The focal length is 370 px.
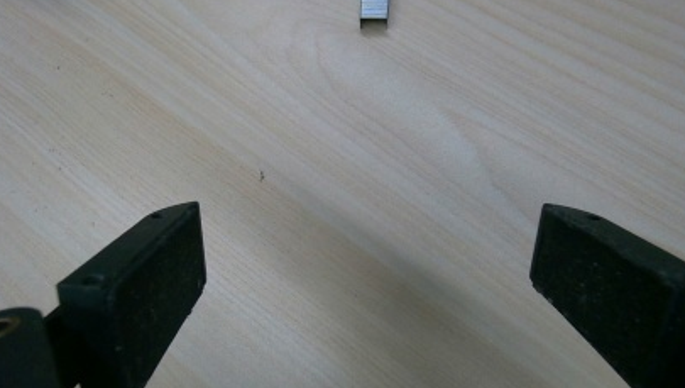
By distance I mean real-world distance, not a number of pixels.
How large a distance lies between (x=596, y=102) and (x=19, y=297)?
0.863ft

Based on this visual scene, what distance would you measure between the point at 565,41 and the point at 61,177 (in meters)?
0.236

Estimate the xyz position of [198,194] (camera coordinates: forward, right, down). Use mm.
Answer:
(161, -64, 0)

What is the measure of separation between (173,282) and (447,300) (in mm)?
105

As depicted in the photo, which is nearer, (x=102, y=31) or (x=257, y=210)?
(x=257, y=210)

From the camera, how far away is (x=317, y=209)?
0.510ft

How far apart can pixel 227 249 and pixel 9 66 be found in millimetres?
152

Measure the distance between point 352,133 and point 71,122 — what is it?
0.445ft

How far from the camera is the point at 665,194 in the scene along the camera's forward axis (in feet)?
0.477

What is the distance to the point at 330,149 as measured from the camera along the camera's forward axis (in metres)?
0.160

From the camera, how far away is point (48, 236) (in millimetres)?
164

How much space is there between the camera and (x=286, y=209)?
0.157m

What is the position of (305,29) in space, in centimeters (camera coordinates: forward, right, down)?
(17.2, -1.8, -7.7)

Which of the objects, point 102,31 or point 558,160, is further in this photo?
point 102,31

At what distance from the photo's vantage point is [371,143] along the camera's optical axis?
0.159 m

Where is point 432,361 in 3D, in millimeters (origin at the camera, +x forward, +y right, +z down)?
(141, 34, 64)

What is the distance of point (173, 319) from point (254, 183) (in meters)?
0.088

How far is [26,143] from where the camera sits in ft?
0.570

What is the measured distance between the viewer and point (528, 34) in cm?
16.2

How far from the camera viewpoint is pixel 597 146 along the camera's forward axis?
0.494 ft

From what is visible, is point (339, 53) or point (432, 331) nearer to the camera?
point (432, 331)
